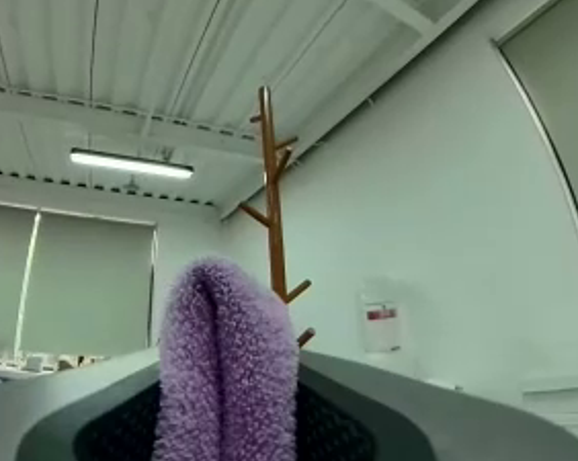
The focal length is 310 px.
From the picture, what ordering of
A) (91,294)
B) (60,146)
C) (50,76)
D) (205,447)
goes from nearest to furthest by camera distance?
(205,447), (50,76), (60,146), (91,294)

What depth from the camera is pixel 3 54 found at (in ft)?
4.762

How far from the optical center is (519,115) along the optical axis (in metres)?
1.453

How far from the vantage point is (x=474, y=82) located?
1655 mm

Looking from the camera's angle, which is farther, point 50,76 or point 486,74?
point 50,76

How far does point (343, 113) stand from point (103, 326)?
3.680 m

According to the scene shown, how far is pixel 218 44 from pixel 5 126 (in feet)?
7.712

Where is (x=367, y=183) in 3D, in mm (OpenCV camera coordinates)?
(613, -356, 2376)

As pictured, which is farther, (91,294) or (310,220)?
(91,294)

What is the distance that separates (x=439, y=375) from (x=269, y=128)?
176.9cm

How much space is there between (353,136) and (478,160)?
109.7cm

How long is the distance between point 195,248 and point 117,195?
135.2 cm

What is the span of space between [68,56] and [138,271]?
2895 millimetres

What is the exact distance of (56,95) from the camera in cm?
196.2

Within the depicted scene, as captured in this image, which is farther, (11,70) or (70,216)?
(70,216)

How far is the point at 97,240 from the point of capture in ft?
11.935

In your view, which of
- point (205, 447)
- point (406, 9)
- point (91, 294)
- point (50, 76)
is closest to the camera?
point (205, 447)

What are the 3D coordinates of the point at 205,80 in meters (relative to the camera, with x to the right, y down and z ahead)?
(-0.618, -1.154, 2.150)

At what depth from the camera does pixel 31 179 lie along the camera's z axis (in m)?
3.219

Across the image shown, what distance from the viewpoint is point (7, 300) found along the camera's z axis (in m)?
2.850

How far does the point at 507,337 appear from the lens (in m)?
1.459

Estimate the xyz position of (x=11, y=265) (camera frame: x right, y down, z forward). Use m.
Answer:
(-3.425, 0.530, 2.957)

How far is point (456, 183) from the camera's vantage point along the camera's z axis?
1.778m
